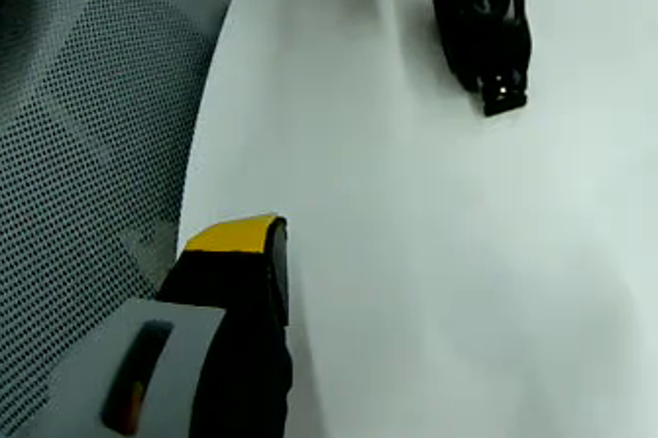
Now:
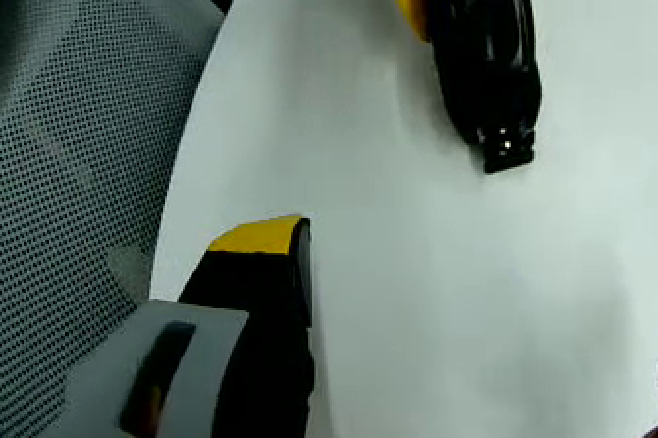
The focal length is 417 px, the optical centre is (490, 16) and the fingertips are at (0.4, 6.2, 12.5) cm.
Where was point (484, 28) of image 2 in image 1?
out of view
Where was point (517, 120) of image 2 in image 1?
[511, 68]
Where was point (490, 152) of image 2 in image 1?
[488, 96]
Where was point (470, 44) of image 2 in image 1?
[468, 0]
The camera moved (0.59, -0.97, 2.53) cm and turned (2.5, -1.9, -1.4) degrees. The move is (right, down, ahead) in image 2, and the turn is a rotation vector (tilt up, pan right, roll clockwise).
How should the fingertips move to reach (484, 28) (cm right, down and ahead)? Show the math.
Same point in image 1: out of view, so can't triangulate
Estimated depth ≈ 17.7 cm
Right of the camera = (x - centre x) × depth / focal length = (484 - 490) × 17.7 / 417 = -0.3 cm
Down from the camera = (y - centre y) × depth / focal length = (28 - 16) × 17.7 / 417 = 0.5 cm
Offset = (right, down, depth) - fingertips = (-0.3, 0.5, 17.7) - (0.4, 6.2, 12.5) = (-0.7, -5.7, 5.2) cm
Would the fingertips close on that exact spot? no
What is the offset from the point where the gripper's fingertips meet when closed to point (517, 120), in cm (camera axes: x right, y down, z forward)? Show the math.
Same point in image 1: (511, 68)
Lens distortion: too large to triangulate
Estimated depth ≈ 18.7 cm
Right of the camera = (x - centre x) × depth / focal length = (517 - 490) × 18.7 / 417 = 1.2 cm
Down from the camera = (y - centre y) × depth / focal length = (120 - 16) × 18.7 / 417 = 4.7 cm
Offset = (right, down, depth) - fingertips = (1.2, 4.7, 18.7) - (0.4, 6.2, 12.5) = (0.8, -1.5, 6.2) cm
Would the fingertips close on that exact spot? no
